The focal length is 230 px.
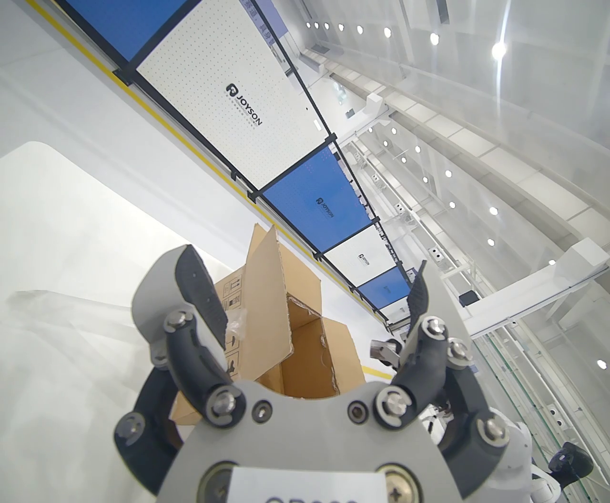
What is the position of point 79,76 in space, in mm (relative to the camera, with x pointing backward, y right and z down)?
(-1338, -1517, -1160)

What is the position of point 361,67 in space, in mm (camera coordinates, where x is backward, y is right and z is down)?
(-6679, 1590, -5615)

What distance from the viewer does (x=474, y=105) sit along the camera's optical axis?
4830 millimetres

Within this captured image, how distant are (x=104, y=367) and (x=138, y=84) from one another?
2451 mm

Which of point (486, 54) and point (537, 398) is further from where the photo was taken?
point (537, 398)

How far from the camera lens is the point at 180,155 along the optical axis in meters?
1.918

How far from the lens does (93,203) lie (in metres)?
0.417

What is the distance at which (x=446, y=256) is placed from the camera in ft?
21.397

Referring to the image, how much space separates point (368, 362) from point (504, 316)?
420.8 centimetres

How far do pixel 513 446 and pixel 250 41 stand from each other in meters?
2.662

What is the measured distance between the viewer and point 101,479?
242 millimetres

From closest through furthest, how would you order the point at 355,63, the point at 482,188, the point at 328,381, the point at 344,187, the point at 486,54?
the point at 328,381
the point at 344,187
the point at 486,54
the point at 482,188
the point at 355,63

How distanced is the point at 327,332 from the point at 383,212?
21.974ft

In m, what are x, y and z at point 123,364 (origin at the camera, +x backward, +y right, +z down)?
(-0.334, -0.286, 0.172)

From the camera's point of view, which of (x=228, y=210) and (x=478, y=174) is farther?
(x=478, y=174)

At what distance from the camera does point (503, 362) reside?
644.2cm

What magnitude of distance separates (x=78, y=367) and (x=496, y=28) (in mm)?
6296

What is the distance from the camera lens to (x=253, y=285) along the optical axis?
0.382 m

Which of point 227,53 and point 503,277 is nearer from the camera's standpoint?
point 227,53

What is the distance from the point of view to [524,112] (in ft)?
13.167

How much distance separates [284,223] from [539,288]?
5.915 meters

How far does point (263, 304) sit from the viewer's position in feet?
1.099

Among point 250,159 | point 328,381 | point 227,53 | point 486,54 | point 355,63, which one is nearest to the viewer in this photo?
point 328,381
